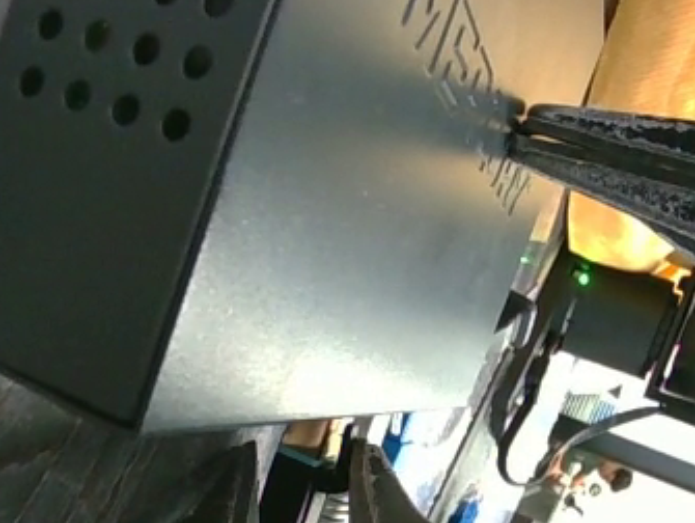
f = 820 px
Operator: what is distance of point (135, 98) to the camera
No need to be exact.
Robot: 7cm
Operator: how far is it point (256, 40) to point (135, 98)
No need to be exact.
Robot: 1cm
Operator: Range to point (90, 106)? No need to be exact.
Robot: 7cm
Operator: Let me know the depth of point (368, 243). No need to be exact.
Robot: 10cm
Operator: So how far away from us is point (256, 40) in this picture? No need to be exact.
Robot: 6cm
